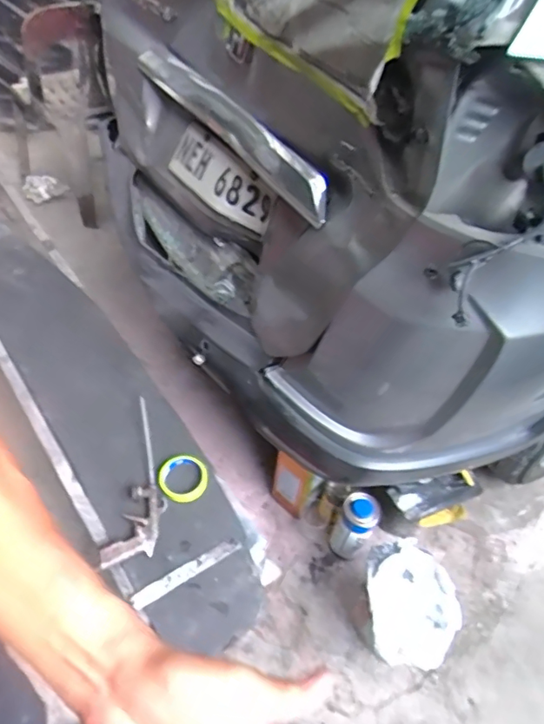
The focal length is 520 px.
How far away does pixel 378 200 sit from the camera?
0.78 meters

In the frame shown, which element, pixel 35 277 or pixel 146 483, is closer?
pixel 146 483

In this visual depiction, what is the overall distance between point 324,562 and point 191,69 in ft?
3.92

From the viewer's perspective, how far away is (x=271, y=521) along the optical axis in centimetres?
133.5

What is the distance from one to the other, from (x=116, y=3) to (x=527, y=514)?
1.69m

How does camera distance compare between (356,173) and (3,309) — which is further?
(3,309)

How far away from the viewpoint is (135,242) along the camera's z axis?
1211 mm

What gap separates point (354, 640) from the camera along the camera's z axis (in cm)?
116.6

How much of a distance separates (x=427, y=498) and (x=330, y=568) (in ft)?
0.98

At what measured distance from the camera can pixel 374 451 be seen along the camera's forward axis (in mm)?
908

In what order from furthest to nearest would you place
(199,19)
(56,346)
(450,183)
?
(56,346) > (199,19) > (450,183)

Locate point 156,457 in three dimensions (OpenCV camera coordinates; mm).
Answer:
(-230, 192, 1042)

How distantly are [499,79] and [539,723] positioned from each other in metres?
1.23

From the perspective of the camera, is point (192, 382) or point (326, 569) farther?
point (192, 382)

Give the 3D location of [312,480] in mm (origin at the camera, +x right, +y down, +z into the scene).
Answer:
(95, 279, 1228)

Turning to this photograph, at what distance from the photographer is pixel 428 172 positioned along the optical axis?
688 millimetres

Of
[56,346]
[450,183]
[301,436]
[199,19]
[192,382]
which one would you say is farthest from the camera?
[192,382]

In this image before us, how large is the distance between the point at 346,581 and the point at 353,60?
108.1cm

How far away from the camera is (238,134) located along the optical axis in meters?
1.11

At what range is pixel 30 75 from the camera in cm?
165.7

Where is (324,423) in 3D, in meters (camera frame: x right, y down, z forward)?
(0.095, 0.110, 0.938)

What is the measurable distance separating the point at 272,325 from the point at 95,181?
1237mm

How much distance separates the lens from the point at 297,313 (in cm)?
96.2
